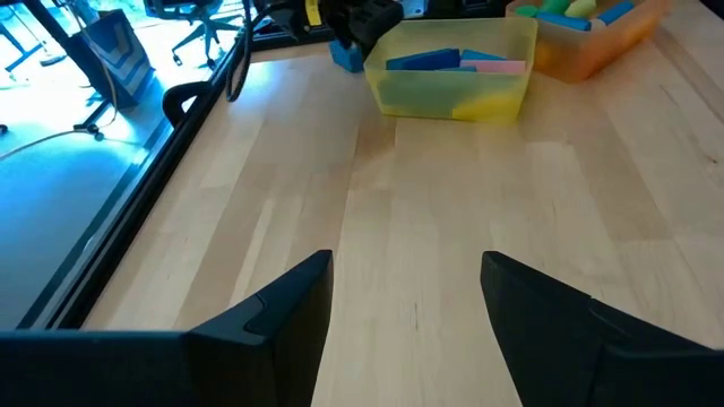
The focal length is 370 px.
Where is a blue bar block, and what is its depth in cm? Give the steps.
Pixel: (444, 58)
Opposite edges: (387, 65), (459, 57)
Size in pixels = √((459 − 387)² + (65 − 57)²) = 72 px
Physical size ≈ 8.6 cm
Distance from the camera = focal length × physical size ÷ size in pixels = 370 × 8.6 ÷ 72 = 44.2 cm
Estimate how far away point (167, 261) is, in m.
0.372
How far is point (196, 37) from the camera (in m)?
2.826
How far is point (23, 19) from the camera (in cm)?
313.4
